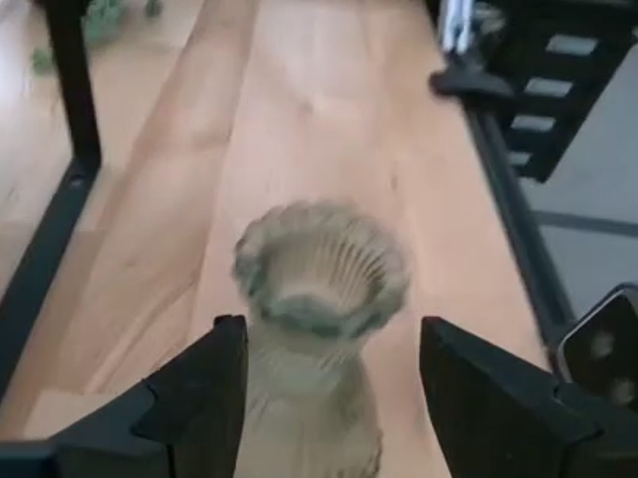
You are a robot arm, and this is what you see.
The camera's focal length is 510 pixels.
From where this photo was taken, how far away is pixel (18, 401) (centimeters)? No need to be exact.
About 17 centimeters.
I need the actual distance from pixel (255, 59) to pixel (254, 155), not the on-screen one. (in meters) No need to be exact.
Close to 0.11 meters.
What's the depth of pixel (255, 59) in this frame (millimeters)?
Pixel (255, 59) sits about 366 millimeters away.
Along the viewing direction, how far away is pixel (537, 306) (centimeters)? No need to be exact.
24 centimeters or so.
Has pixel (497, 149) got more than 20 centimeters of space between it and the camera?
Yes.
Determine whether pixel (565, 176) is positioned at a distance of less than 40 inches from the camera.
No.
